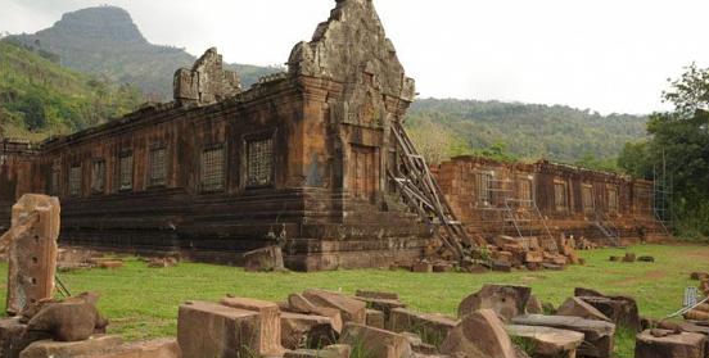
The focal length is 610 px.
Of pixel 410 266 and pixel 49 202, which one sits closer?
pixel 49 202

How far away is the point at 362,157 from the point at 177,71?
6.57 metres

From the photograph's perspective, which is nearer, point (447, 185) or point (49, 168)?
point (447, 185)

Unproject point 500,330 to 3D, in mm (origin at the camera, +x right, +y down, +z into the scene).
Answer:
(976, 1015, 4108)

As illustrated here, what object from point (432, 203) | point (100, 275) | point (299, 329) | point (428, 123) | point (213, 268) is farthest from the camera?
point (428, 123)

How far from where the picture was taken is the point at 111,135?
20936 mm

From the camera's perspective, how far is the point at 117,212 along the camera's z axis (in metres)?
19.8

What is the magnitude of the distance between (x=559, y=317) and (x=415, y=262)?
278 inches

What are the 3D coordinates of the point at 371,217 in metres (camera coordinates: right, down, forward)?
(0.37, 0.82, 13.09)

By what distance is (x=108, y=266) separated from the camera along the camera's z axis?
11.8 meters

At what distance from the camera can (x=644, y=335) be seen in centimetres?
486

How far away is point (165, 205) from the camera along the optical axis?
17.3 meters

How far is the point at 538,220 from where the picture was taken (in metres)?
22.1

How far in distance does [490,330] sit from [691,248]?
25.7m

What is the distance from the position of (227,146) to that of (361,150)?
373cm

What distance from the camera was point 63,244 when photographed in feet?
70.6

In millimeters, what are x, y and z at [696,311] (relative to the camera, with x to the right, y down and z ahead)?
(3822, 1477, 6850)

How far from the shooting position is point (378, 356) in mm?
4017

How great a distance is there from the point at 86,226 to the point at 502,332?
62.3ft

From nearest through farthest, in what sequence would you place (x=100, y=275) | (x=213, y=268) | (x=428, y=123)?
(x=100, y=275) → (x=213, y=268) → (x=428, y=123)

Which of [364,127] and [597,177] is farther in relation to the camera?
[597,177]

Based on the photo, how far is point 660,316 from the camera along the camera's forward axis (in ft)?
23.0

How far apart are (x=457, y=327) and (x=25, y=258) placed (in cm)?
366
